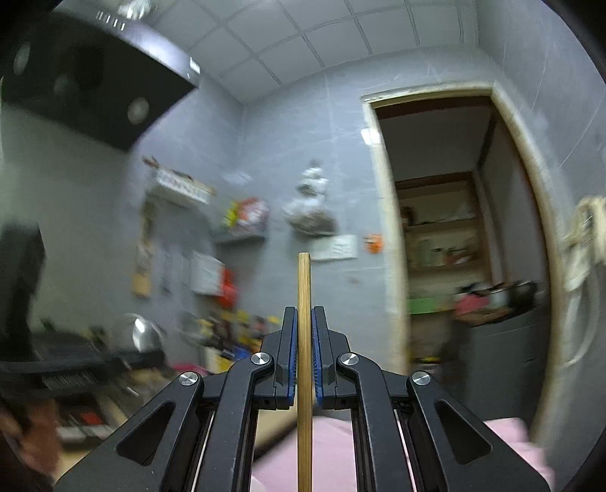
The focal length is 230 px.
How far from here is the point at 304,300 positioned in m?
0.12

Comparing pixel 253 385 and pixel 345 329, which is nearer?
pixel 253 385

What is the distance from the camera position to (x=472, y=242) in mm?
1673

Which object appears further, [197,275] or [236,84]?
[236,84]

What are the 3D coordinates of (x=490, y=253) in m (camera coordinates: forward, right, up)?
(1.456, 1.566, -0.009)

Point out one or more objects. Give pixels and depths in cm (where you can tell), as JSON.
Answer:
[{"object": "chopstick", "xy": [304, 341], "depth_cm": 10.5}, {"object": "pink cloth", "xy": [341, 454]}, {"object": "spoon", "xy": [146, 335]}, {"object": "black range hood", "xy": [83, 80]}]

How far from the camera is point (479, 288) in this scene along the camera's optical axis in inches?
60.38

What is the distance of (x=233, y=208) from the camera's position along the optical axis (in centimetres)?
104.9

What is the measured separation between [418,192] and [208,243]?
1.91 m

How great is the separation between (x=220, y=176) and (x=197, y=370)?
92.7 cm

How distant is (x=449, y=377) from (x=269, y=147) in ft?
5.86

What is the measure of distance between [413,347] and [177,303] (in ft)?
5.96

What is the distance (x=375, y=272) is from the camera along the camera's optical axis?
2.586 ft

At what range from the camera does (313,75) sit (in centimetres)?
111.0

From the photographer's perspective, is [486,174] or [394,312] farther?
[486,174]

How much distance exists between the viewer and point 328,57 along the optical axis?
979 mm

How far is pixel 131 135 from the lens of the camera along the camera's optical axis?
563 millimetres

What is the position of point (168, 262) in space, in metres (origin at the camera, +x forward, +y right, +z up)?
(0.814, -0.520, -0.038)
